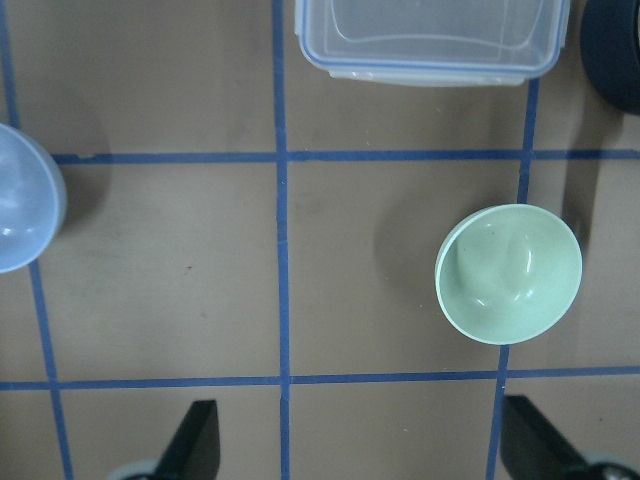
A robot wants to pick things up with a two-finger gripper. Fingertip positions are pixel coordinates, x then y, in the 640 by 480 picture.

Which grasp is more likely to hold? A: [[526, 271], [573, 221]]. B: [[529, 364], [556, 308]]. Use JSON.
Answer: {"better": "A", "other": "finger_hits_object"}

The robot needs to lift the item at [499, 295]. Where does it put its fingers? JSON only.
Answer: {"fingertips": [[443, 325], [477, 288]]}

